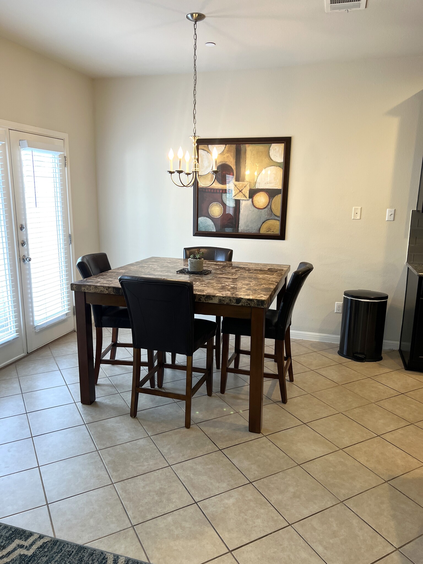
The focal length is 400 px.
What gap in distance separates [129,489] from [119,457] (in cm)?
26

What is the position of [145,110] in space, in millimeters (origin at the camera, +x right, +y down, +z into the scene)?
(-689, -1796, 4195)

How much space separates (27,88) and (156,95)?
4.24 feet

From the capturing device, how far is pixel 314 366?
3.44 metres

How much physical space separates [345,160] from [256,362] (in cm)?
236

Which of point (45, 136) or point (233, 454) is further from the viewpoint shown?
point (45, 136)

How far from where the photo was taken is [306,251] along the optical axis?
157 inches

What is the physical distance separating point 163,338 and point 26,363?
1.66 m

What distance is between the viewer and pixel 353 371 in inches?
132

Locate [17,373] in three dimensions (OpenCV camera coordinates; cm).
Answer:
(-155, 73, 319)

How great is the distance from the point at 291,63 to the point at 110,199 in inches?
90.8

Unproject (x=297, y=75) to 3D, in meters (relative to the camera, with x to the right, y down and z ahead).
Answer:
(0.80, -1.93, 3.73)

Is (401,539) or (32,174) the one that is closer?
(401,539)

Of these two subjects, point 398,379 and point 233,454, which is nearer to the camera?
point 233,454

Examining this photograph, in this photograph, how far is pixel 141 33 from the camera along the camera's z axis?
119 inches

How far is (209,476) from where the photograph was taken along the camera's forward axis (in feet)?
6.59

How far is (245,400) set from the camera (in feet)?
9.22

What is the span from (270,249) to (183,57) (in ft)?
6.37

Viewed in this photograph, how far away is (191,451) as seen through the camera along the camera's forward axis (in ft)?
7.23

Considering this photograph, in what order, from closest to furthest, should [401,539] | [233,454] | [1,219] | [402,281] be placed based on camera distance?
[401,539] < [233,454] < [1,219] < [402,281]

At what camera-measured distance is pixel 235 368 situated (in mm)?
2844

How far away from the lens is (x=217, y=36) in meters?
3.04

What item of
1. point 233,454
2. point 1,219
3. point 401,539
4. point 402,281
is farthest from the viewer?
point 402,281
